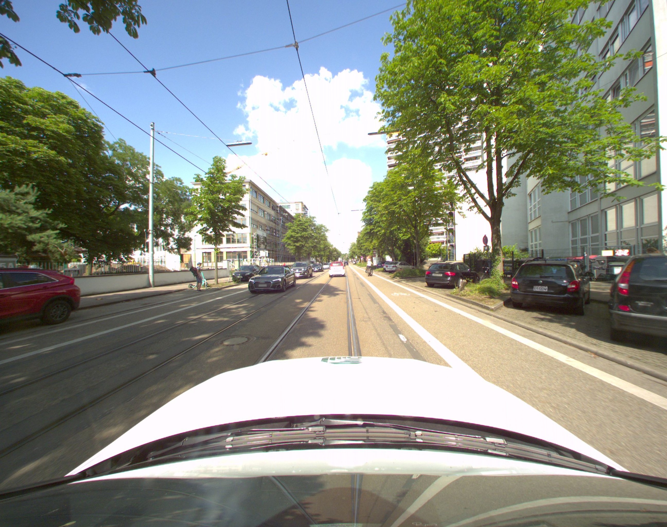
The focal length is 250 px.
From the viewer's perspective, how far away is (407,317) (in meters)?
6.74

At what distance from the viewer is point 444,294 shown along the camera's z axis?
423 inches

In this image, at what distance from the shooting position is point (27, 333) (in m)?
6.50

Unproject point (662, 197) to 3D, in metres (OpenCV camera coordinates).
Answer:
(13.70, -2.69, 10.55)

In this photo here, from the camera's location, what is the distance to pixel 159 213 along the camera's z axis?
83.8 ft

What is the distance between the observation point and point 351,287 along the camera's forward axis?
14.6 m

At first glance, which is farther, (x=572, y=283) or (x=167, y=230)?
(x=167, y=230)

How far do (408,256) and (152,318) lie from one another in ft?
132

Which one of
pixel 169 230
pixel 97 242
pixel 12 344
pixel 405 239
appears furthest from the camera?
pixel 405 239

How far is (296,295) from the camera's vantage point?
11769 millimetres

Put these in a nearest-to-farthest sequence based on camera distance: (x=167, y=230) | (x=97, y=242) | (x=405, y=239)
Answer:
(x=97, y=242)
(x=167, y=230)
(x=405, y=239)

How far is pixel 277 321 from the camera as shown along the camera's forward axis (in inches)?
255

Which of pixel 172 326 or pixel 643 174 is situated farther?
pixel 643 174

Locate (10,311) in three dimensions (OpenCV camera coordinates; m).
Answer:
(-8.26, 1.24, 6.29)

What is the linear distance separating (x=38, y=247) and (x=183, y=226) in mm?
14607

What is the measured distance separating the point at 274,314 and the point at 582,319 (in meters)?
8.07

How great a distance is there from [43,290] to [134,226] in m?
20.0

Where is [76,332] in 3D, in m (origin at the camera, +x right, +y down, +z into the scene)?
(-6.59, 1.74, 6.28)

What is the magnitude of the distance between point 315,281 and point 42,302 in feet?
45.8

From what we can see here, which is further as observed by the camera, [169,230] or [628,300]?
[169,230]

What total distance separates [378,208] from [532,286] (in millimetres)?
17363

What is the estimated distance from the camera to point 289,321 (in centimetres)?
652

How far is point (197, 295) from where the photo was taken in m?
13.7
